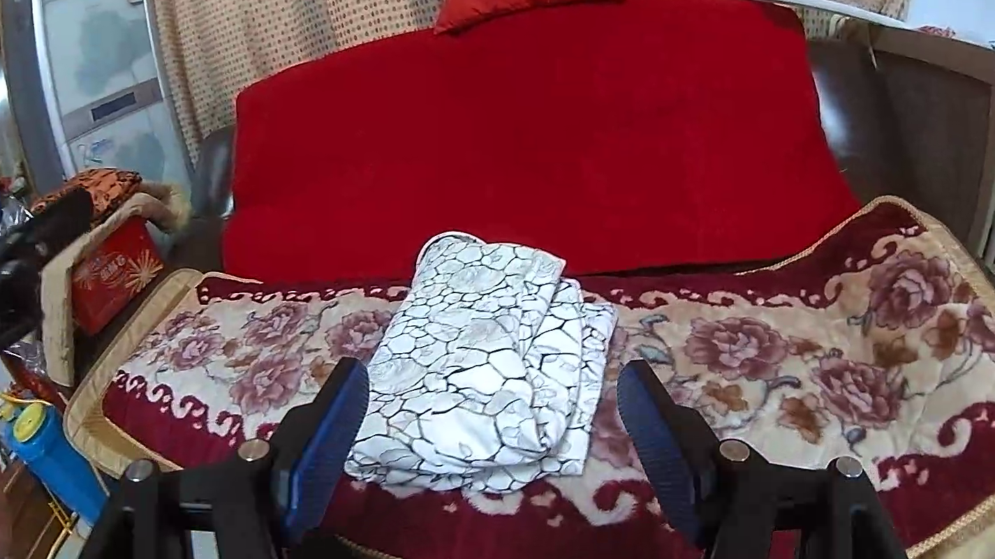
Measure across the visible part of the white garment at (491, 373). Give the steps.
Actual span: about 25.8 cm
Endpoints: (377, 348), (599, 397)
Apparent span = sqrt((599 - 377)^2 + (397 - 348)^2) = 227 px
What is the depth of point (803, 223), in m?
0.664
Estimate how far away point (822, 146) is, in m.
0.690
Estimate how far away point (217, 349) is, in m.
0.727
